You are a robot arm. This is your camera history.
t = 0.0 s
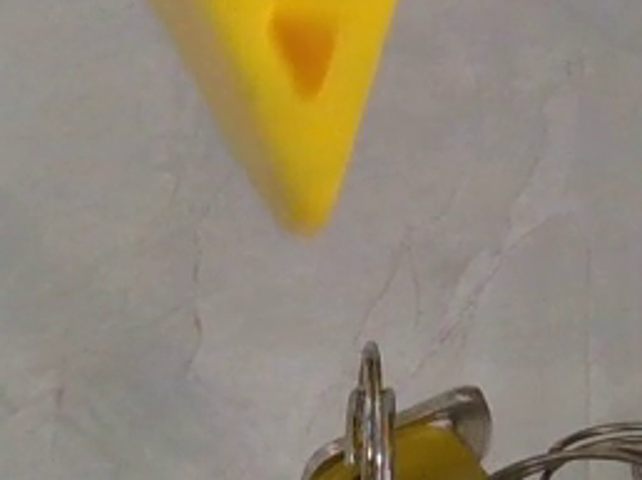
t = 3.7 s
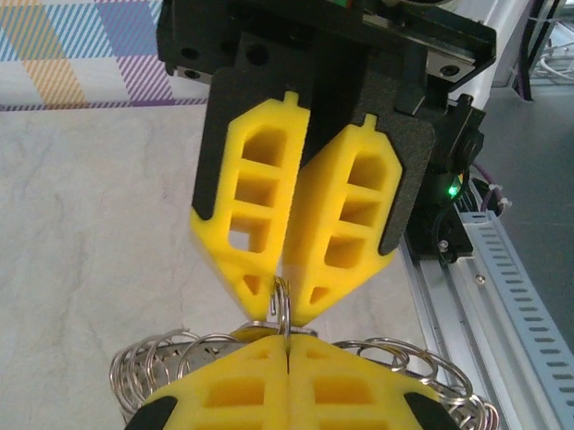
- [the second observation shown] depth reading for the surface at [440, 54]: 111 mm.
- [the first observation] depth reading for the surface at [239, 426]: 343 mm.
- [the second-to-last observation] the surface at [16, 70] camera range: 460 mm.
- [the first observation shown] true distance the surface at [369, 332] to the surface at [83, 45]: 209 mm.
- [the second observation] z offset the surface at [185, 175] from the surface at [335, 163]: 429 mm.
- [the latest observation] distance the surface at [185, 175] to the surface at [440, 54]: 461 mm.
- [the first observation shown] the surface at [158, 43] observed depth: 460 mm.
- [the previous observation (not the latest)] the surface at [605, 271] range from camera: 362 mm.
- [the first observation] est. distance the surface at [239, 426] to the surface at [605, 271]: 145 mm.
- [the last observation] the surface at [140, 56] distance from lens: 661 mm.
